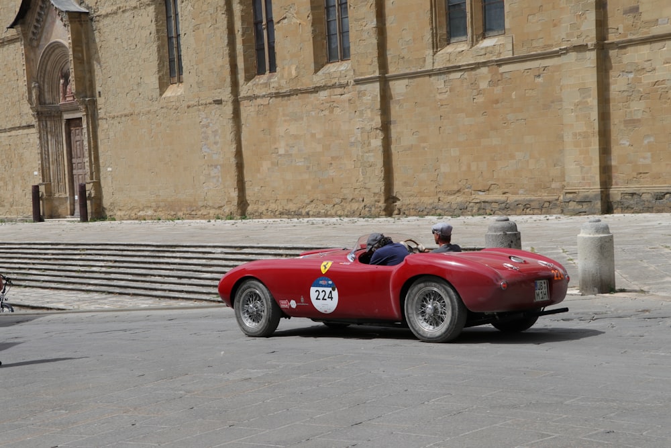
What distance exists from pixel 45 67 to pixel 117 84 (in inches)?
205

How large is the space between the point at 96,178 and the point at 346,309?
29624mm

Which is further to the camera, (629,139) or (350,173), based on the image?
(350,173)

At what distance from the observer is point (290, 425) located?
5340 mm

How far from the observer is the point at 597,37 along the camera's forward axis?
21219mm

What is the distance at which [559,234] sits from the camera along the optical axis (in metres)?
17.1

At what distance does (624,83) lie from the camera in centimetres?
2105

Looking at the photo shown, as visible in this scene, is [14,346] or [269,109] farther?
[269,109]

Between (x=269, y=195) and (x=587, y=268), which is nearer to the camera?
(x=587, y=268)

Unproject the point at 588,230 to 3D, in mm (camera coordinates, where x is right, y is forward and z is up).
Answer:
(3165, 11344, -75)

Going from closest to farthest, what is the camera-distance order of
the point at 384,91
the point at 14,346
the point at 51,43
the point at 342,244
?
1. the point at 14,346
2. the point at 342,244
3. the point at 384,91
4. the point at 51,43

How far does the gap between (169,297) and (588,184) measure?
1027 cm

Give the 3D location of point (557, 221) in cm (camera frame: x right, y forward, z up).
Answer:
(501, 2052, 6)

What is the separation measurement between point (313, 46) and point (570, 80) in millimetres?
8962

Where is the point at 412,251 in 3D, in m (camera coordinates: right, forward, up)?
(0.76, 9.02, -0.27)

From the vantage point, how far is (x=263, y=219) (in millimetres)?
29719

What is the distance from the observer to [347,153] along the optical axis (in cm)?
2717

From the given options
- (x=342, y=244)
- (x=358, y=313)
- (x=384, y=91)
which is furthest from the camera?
(x=384, y=91)

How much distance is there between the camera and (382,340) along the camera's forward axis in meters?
8.60

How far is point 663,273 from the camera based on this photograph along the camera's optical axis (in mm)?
12047

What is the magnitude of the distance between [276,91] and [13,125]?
17377 mm

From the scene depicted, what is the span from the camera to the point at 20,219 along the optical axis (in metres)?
39.8

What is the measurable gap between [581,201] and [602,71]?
10.1ft
